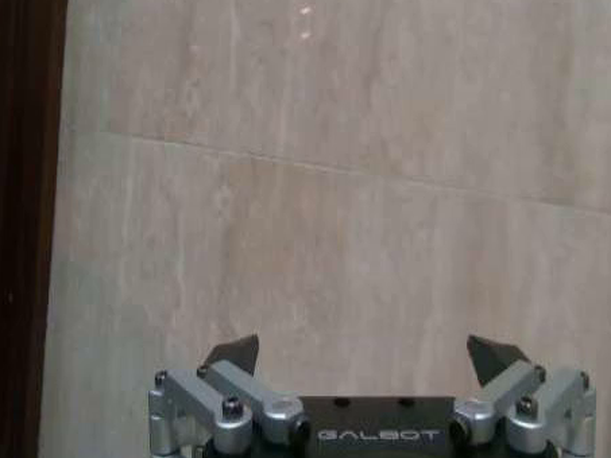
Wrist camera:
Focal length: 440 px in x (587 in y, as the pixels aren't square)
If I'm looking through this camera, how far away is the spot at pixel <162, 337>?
14.8 inches

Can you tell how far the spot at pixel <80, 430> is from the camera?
14.9 inches

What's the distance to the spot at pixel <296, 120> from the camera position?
14.3 inches

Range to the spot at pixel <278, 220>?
14.5 inches

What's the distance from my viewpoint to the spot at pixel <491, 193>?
14.4 inches

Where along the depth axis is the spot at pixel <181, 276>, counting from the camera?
14.6 inches

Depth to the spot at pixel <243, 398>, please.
5.5 inches

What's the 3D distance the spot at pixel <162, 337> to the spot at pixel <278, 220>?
4.8 inches

